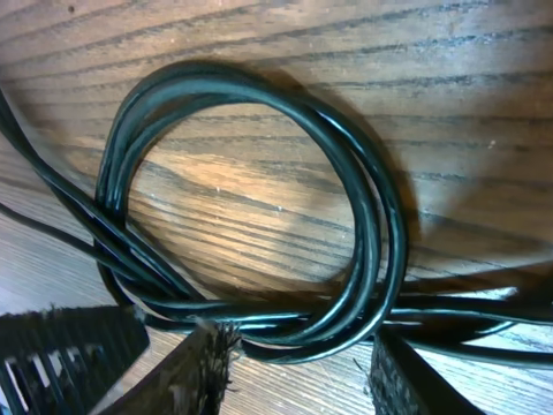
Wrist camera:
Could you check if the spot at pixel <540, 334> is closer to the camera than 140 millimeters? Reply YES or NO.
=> YES
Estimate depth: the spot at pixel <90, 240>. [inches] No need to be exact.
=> 8 inches
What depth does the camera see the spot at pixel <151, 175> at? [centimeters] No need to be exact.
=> 14 centimeters
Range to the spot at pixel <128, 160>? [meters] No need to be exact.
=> 0.14 meters
